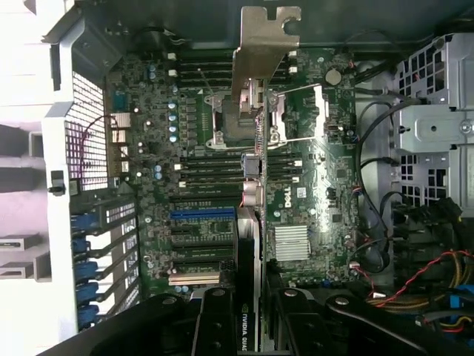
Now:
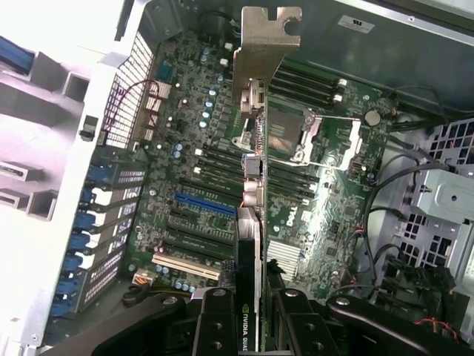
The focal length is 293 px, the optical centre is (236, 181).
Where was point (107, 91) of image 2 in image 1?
[62, 141]
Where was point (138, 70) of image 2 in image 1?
[91, 109]
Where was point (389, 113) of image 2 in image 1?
[347, 67]
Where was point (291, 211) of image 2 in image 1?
[285, 193]
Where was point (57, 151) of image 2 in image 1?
[45, 211]
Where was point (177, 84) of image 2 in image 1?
[135, 109]
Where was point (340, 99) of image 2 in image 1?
[295, 69]
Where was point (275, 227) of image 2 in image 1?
[275, 213]
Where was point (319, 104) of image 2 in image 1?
[278, 81]
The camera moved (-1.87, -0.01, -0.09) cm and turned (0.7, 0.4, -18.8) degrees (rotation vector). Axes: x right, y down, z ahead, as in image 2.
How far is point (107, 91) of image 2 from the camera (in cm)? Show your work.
Same point in image 1: (62, 141)
Lens distortion: small
Without the rotation = (62, 141) rotated by (-0.7, -0.4, 18.8) degrees = (81, 90)
Shift in x = 81 - 107 = -26 px
Pixels from centre = 81 - 236 = -155 px
Depth = (focal length × move right - pixels from centre × move ahead) / shift = (293 × (-1.87) - (-155) × (-0.09)) / (-26) = (-547.91 - 13.95) / (-26) = -561.86 / (-26) = 21.6 cm
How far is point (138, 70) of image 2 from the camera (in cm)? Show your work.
Same point in image 1: (91, 109)
Lens distortion: small
Without the rotation = (91, 109) rotated by (-0.7, -0.4, 18.8) degrees = (119, 69)
Shift in x = 119 - 138 = -19 px
Pixels from centre = 119 - 236 = -117 px
Depth = (focal length × move right - pixels from centre × move ahead) / shift = (293 × (-1.87) - (-117) × (-0.09)) / (-19) = (-547.91 - 10.53) / (-19) = -558.44 / (-19) = 29.4 cm
